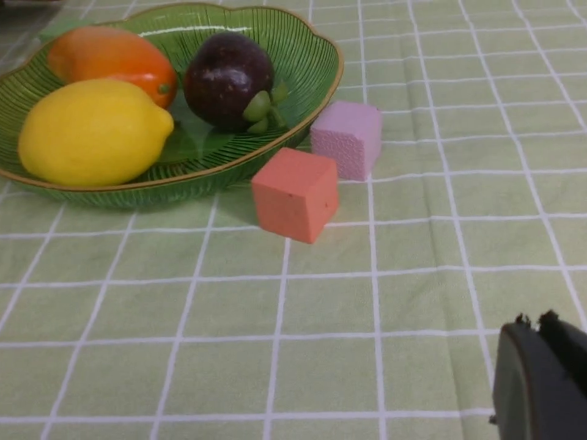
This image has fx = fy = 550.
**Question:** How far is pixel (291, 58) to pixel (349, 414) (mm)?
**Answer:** About 295 millimetres apart.

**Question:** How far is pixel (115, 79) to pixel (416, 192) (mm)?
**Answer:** About 209 millimetres apart.

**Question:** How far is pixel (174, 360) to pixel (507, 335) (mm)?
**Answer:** About 192 millimetres apart.

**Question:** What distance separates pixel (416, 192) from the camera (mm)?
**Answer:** Somewhere near 345 millimetres.

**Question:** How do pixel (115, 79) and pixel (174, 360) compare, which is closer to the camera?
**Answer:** Pixel (174, 360) is in front.

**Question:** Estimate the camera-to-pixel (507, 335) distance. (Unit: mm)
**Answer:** Close to 111 millimetres.

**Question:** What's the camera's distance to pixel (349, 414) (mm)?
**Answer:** 241 millimetres.

